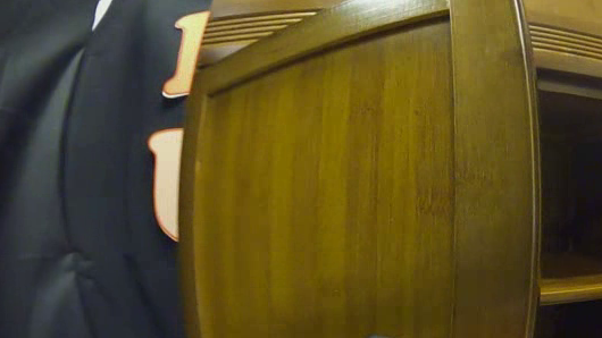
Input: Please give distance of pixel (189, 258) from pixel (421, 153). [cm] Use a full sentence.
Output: The actual distance between pixel (189, 258) and pixel (421, 153) is close to 22.4 cm.
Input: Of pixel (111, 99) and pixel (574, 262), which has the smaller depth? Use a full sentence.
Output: Looking at pixel (111, 99) and pixel (574, 262), the camera sits closer to pixel (574, 262).
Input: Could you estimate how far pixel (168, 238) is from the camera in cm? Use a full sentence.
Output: Looking through the camera, pixel (168, 238) is about 89.0 cm away.
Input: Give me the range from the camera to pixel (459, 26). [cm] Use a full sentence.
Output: The distance from the camera to pixel (459, 26) comes out to 15.9 cm.
